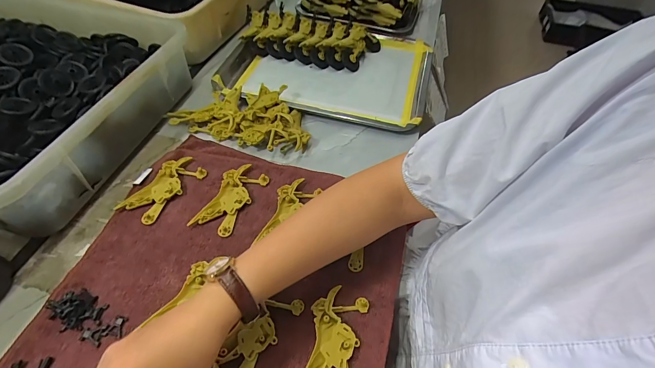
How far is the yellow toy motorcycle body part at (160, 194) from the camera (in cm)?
42.7
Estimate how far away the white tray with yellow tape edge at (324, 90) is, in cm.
60.9
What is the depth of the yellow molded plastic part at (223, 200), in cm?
41.9
